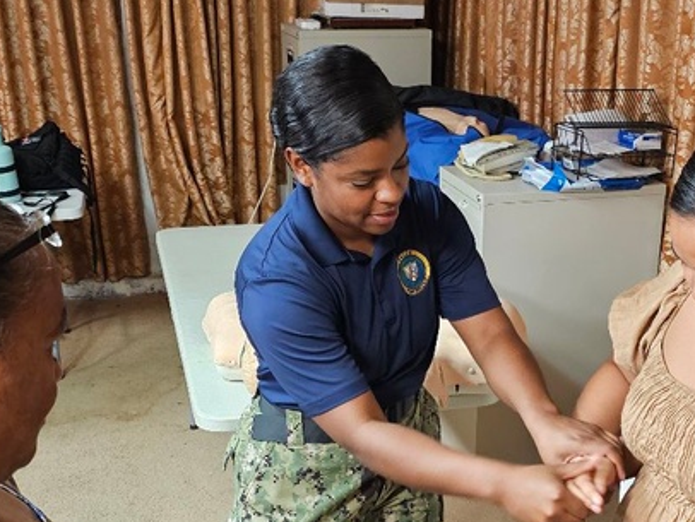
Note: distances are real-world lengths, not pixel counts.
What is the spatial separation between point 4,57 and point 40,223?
163 inches

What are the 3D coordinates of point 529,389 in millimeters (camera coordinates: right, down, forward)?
(289, 203, 1604)

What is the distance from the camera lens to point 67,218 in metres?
3.83

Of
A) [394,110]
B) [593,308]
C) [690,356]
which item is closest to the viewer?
[690,356]

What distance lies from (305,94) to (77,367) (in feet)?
10.3

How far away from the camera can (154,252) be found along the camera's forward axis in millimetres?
5204

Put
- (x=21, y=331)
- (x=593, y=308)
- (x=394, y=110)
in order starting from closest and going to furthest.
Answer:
(x=21, y=331)
(x=394, y=110)
(x=593, y=308)

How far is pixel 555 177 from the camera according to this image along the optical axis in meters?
2.99

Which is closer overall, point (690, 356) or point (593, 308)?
point (690, 356)

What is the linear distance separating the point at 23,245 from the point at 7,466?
0.17 m

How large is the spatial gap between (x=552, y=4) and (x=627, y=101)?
0.71m

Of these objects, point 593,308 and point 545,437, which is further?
point 593,308

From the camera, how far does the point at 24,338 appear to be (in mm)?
801

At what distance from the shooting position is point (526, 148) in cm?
329

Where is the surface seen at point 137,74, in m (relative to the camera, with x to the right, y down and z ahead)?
(-0.93, -0.83, 4.90)

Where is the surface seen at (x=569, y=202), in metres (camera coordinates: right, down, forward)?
(0.65, -0.17, 3.01)

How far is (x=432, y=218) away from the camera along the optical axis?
1.63 meters

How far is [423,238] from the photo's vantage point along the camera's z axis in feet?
5.25

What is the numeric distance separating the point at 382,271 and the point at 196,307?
1242 mm

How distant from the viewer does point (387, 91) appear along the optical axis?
4.89 feet

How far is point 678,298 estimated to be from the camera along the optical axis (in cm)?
133

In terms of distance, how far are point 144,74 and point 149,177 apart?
0.47 meters

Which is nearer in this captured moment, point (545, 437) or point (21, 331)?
point (21, 331)
